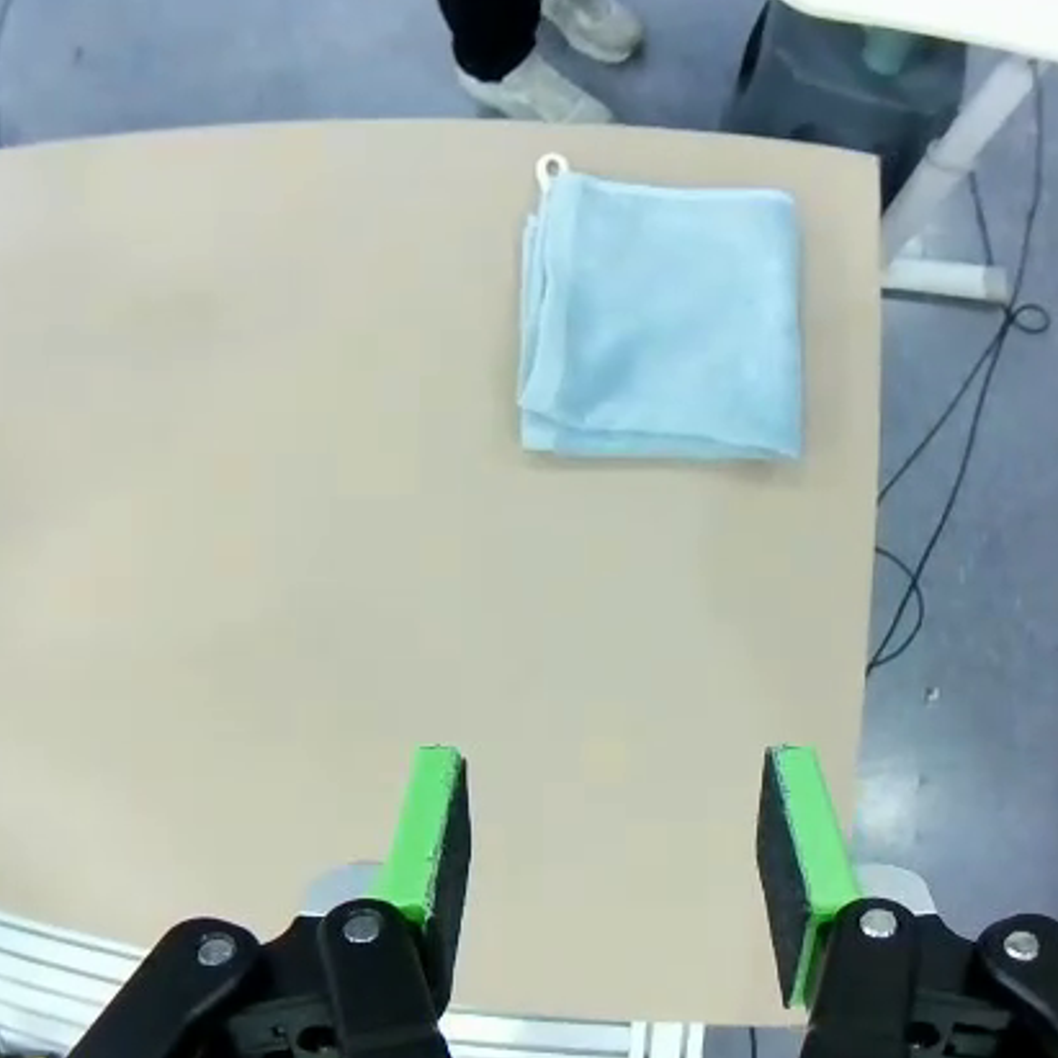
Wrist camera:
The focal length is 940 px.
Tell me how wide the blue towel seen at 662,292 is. 171 millimeters wide.
